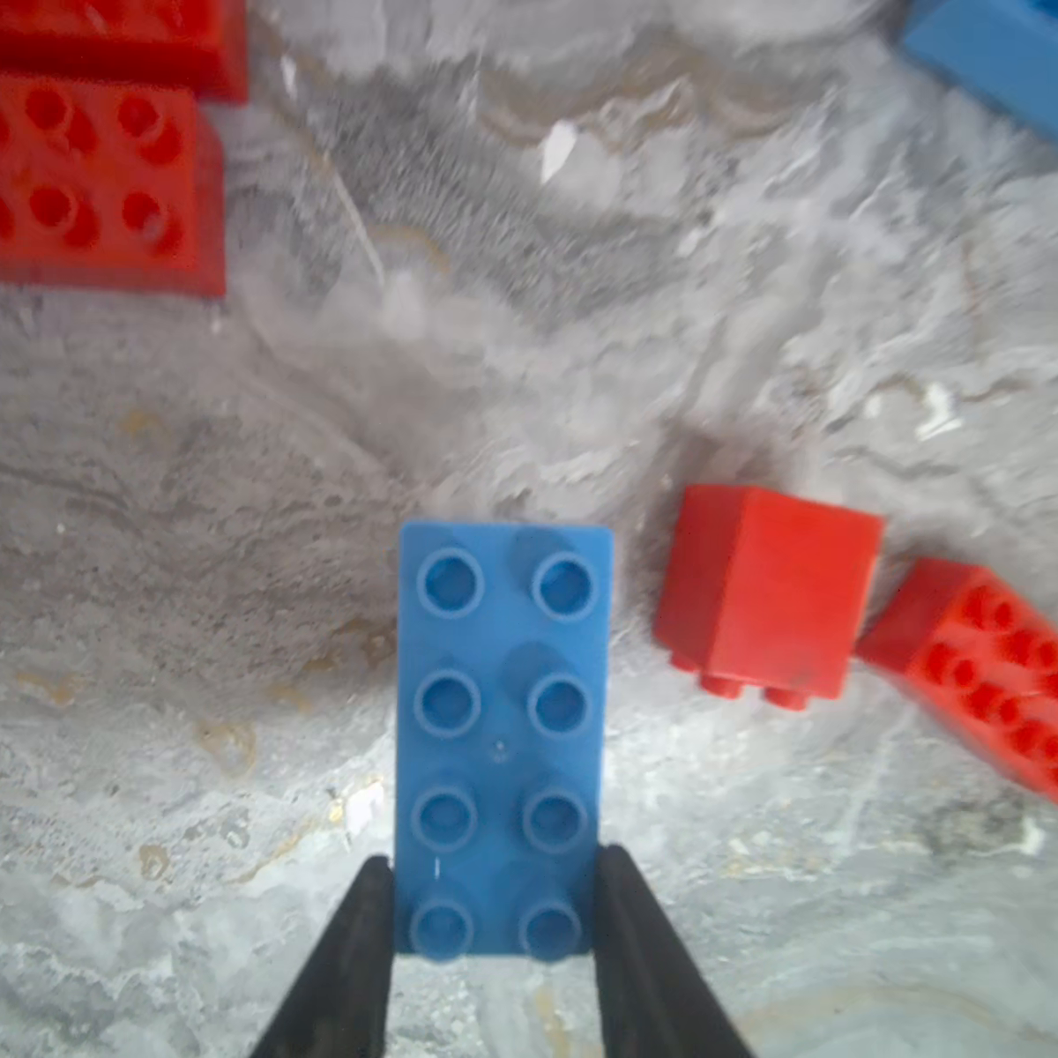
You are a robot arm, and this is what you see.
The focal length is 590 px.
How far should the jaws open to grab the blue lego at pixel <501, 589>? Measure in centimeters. about 3.0 cm
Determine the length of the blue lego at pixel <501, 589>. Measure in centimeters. about 5.9 cm
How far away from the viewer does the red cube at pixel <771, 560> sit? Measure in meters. about 0.125 m
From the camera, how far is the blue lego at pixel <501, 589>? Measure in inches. about 3.3 in
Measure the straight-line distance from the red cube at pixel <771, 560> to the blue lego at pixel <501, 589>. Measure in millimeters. about 70 mm
